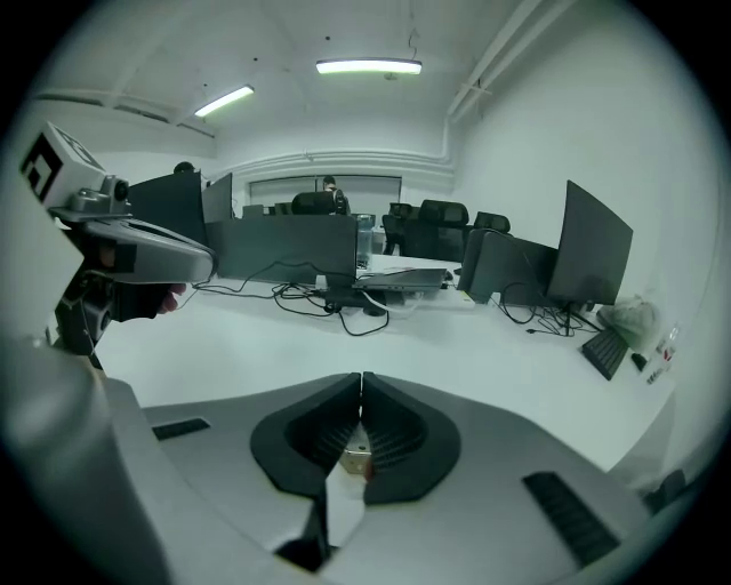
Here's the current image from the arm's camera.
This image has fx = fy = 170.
The long white desk at pixel 344,343 is how far from the camera?
Answer: 373mm
Need to know if the spot at pixel 274,383 is further from the camera than the spot at pixel 457,227. Write 1 for yes and 0 for no.
Answer: 0
How far apart are the long white desk at pixel 344,343 and the spot at pixel 402,162 in real space, point to point?
Answer: 3399mm
ok so the spot at pixel 287,207 and the spot at pixel 402,162, which one is further away from the camera in this shot
Answer: the spot at pixel 287,207
distance camera the spot at pixel 313,192
Answer: 1139mm
In this image, which is closer: the spot at pixel 443,325 or the spot at pixel 403,195?
Answer: the spot at pixel 443,325
Find the real distance, not the image one, between the spot at pixel 403,195 and the spot at pixel 287,207.
Answer: 2367mm
